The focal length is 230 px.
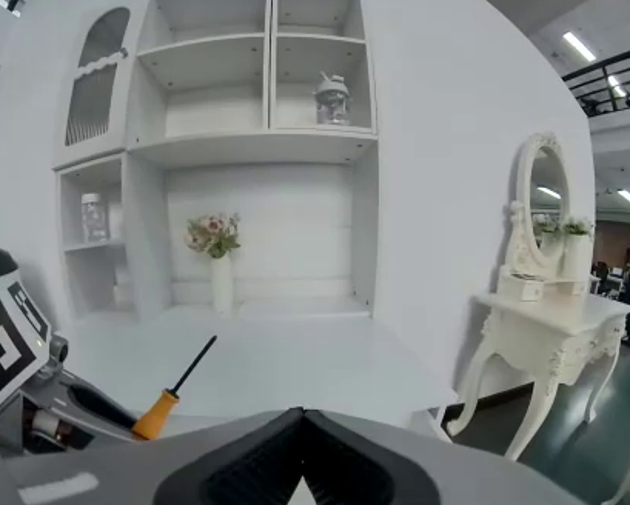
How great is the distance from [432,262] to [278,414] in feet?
3.12

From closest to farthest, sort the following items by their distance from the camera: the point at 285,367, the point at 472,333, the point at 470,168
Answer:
1. the point at 285,367
2. the point at 470,168
3. the point at 472,333

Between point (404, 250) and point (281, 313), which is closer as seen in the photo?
point (281, 313)

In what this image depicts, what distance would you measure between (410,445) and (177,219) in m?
0.89

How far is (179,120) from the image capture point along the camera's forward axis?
73.1cm

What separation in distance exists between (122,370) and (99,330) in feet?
0.97

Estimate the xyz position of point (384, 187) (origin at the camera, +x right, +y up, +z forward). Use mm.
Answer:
(181, 175, 610)

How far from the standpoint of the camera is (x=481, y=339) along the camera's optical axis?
987 mm

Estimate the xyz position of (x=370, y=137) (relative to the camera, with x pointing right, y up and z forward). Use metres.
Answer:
(0.144, 0.303, 0.594)

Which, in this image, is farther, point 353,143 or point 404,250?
point 404,250

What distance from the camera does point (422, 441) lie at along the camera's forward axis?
64mm

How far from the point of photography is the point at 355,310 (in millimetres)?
675

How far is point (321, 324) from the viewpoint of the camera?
1.964 feet

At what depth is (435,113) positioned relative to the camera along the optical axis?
84.8 cm

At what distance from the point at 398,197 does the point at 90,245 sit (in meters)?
1.01

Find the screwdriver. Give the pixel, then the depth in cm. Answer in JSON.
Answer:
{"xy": [168, 401], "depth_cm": 16.7}

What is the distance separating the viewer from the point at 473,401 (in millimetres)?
924

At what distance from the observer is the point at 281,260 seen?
2.681 ft
